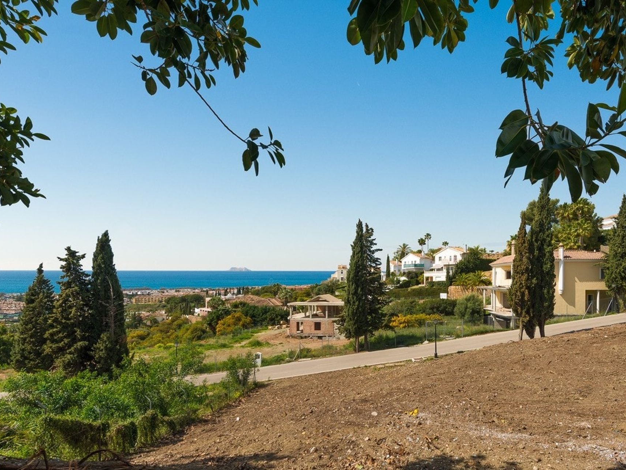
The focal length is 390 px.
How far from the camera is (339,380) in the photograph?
1279 centimetres

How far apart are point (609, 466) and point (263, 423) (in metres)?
5.79

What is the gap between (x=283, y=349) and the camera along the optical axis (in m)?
24.7

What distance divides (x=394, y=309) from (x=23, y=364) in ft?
87.4

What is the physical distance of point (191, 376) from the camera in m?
14.1

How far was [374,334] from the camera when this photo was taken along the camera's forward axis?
76.8 ft

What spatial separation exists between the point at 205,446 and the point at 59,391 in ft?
19.2

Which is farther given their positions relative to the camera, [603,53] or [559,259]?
[559,259]

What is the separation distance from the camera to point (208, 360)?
21.5 meters

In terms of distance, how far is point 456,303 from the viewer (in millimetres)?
33306

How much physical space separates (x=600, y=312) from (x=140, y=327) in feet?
148

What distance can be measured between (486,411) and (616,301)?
26273mm

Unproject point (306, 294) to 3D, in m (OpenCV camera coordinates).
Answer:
(-0.93, 8.69, 57.36)

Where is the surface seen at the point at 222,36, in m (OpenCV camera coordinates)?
(-0.54, -1.18, 2.33)

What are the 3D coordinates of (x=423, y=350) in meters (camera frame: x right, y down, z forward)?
(5.53, 5.79, 19.86)

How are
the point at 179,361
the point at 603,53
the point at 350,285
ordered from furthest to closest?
the point at 350,285 → the point at 179,361 → the point at 603,53

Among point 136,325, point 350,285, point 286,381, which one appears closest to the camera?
point 286,381

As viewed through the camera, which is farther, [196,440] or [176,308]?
[176,308]

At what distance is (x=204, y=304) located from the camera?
7208 cm

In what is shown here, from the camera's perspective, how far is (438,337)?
23.2m

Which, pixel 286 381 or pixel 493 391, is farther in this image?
pixel 286 381

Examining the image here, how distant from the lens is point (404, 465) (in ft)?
14.2

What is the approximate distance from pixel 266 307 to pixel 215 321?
5707 mm
